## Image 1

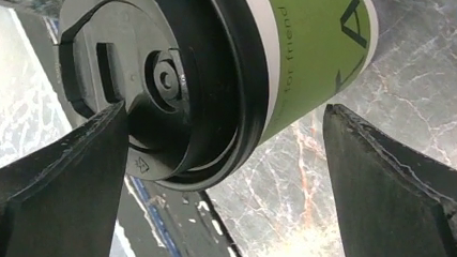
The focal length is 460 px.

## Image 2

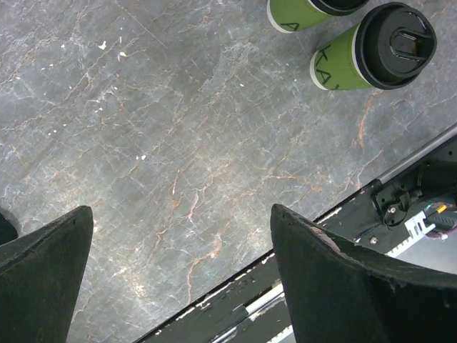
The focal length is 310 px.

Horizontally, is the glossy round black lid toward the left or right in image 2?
Right.
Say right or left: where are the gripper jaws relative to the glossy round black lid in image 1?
Right.
